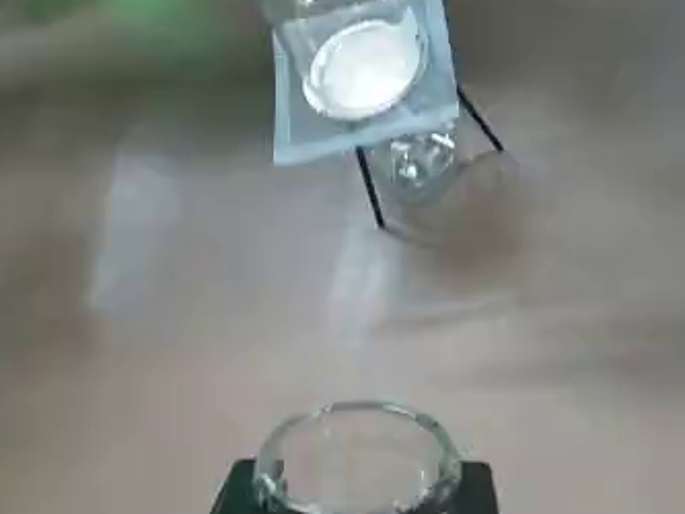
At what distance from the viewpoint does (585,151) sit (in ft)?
1.943

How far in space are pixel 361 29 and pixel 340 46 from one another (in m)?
0.018

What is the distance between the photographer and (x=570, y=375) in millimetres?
524

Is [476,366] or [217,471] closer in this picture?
[476,366]

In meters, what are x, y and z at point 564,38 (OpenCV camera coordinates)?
(0.186, -0.183, 0.645)

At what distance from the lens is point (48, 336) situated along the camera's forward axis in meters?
0.703

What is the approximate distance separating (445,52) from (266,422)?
293mm

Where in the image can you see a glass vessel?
[361, 62]

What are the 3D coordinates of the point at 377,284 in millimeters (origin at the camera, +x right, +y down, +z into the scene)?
(28, 21, 608)

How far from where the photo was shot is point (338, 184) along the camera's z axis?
663mm

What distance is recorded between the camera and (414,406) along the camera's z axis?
21.86 inches

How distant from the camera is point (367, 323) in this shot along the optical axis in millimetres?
597

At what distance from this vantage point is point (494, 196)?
0.604 meters

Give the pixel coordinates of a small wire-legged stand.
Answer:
[373, 177]

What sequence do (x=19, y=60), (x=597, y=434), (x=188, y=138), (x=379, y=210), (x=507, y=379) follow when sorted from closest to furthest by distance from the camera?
1. (x=597, y=434)
2. (x=507, y=379)
3. (x=379, y=210)
4. (x=188, y=138)
5. (x=19, y=60)

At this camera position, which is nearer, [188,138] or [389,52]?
[389,52]

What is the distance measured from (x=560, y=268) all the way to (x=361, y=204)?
0.567ft

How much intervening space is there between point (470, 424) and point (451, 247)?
0.136 m

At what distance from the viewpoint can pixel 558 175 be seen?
1.941ft
